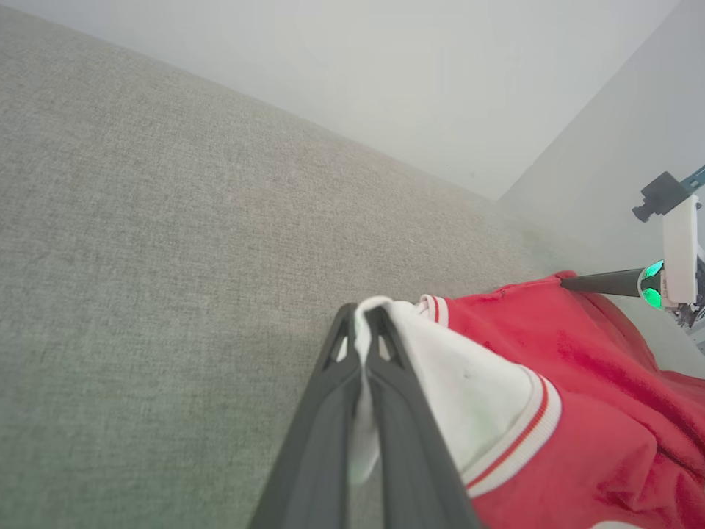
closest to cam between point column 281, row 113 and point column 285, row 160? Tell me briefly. Point column 285, row 160.
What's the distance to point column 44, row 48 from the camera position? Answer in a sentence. I'd estimate 24.6 centimeters.
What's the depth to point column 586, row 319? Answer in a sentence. I'd estimate 31.5 centimeters.
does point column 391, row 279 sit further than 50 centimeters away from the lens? no
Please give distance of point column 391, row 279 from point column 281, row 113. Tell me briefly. 20.9 centimeters or so.
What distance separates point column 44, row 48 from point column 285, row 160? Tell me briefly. Around 17.5 centimeters, point to point.
